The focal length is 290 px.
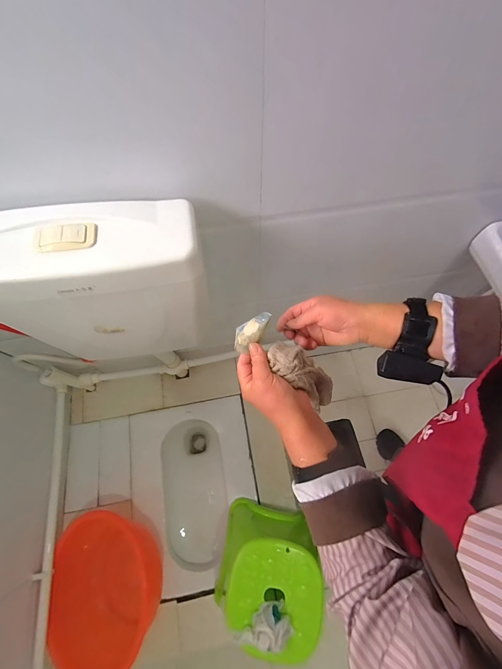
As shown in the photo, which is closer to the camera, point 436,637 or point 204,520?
point 436,637

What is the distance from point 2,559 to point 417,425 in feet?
4.906

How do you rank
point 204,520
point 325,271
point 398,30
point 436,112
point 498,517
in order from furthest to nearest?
point 204,520
point 325,271
point 436,112
point 398,30
point 498,517

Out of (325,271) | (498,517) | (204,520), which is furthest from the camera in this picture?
(204,520)

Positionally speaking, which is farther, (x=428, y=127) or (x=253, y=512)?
(x=253, y=512)

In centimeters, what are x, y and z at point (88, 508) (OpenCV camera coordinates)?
(-57.7, 61.6, 101.2)

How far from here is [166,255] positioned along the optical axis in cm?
38.8

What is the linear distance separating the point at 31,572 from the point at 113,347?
77.2 cm

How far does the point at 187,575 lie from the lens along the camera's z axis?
0.927 m

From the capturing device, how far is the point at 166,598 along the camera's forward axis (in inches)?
34.71

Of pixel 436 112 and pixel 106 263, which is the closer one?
pixel 106 263

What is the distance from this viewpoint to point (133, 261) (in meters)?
0.384

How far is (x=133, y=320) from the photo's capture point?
1.729ft

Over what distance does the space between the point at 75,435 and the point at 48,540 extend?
0.326 m

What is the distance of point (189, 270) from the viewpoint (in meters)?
0.414

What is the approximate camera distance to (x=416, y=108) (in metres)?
0.445

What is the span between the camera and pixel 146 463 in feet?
3.480

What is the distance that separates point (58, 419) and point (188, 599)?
76.8cm

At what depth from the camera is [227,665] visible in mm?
1047

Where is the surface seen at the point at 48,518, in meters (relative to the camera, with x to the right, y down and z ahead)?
(-0.660, 0.602, 0.931)

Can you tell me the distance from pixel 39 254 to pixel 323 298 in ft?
1.265

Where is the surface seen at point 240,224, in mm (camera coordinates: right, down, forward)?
(-19, -201, 522)

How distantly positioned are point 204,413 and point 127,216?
876mm
